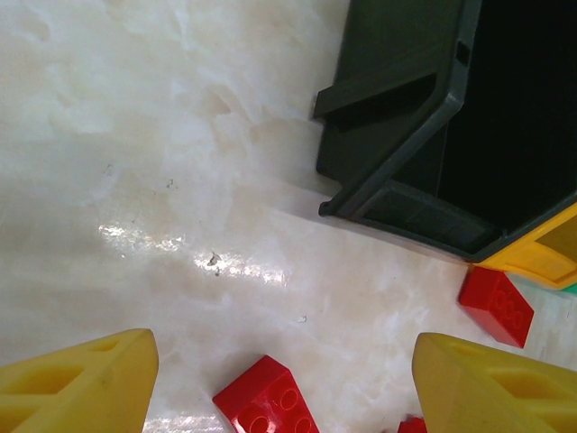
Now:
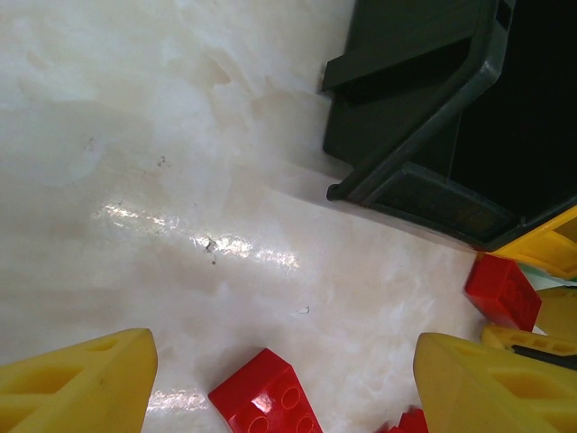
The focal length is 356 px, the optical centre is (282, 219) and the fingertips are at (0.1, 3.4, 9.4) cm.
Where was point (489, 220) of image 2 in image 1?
[471, 232]
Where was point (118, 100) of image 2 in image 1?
[132, 131]
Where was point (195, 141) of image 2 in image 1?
[199, 165]
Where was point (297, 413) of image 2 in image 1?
[295, 414]
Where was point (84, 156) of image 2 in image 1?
[102, 180]
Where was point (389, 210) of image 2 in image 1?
[377, 224]
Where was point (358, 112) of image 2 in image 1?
[346, 136]
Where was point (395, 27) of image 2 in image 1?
[376, 62]
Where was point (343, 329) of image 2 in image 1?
[340, 338]
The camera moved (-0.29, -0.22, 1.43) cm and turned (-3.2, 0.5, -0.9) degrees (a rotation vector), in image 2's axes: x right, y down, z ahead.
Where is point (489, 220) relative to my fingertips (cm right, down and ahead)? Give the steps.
Match in image 1: (471, 232)
Lens distortion: small
Corrected for the turn = (471, 232) rotated by (3.2, -0.5, 0.9) degrees = (467, 215)
Parallax in x = 467 - 489 = -22 px
Pixels from centre = 467 - 282 = 185 px
Depth = (focal length × move right - pixels from centre × move ahead) / parallax = (356 × (-0.29) - 185 × 1.43) / (-22) = (-103.24 - 264.55) / (-22) = -367.79 / (-22) = 16.7 cm
Right of the camera = (x - centre x) × depth / focal length = (489 - 282) × 16.7 / 356 = 9.7 cm
Down from the camera = (y - centre y) × depth / focal length = (220 - 219) × 16.7 / 356 = 0.0 cm
From the fingertips = (right, down, depth) - fingertips = (9.7, 0.0, 16.7) - (0.1, 3.4, 9.4) = (9.6, -3.4, 7.3) cm
Is that point where the fingertips would close? no
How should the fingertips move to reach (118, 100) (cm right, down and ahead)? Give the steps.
Match in image 1: (132, 131)
Lens distortion: small
Corrected for the turn = (132, 131) rotated by (3.2, -0.5, 0.9) degrees = (128, 107)
Parallax in x = 128 - 118 = 10 px
Pixels from centre = 128 - 282 = -154 px
Depth = (focal length × move right - pixels from centre × move ahead) / parallax = (356 × (-0.29) - (-154) × 1.43) / 10 = (-103.24 - (-220.22)) / 10 = 116.98 / 10 = 11.7 cm
Right of the camera = (x - centre x) × depth / focal length = (118 - 282) × 11.7 / 356 = -5.4 cm
Down from the camera = (y - centre y) × depth / focal length = (100 - 219) × 11.7 / 356 = -3.9 cm
From the fingertips = (right, down, depth) - fingertips = (-5.4, -3.9, 11.7) - (0.1, 3.4, 9.4) = (-5.5, -7.3, 2.3) cm
Is that point where the fingertips would close? no
